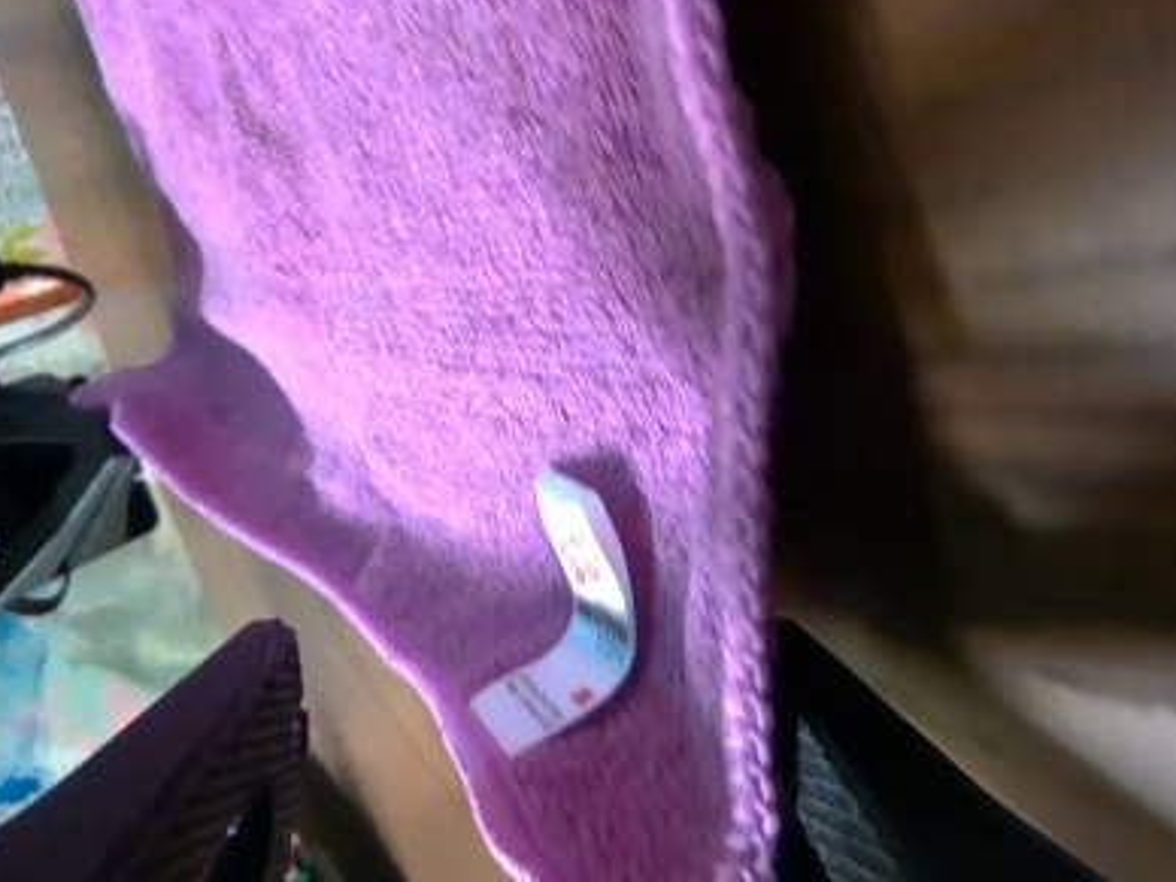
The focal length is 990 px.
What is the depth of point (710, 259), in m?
0.084
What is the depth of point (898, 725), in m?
0.074
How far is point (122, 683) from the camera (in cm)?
121.6
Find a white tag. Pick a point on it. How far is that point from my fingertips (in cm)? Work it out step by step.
Where the fingertips would meet: at (507, 693), depth ≈ 9.5 cm
White tag: at (556, 689), depth ≈ 12.4 cm
Forward = object depth - fingertip depth = 12.4 - 9.5 = 2.9 cm
Right of the fingertips ≈ 0.6 cm
Down from the fingertips ≈ 1.0 cm
Straight-line distance = √(forward² + right² + down²) = √(2.9² + 0.6² + 1.0²) = 3.1 cm
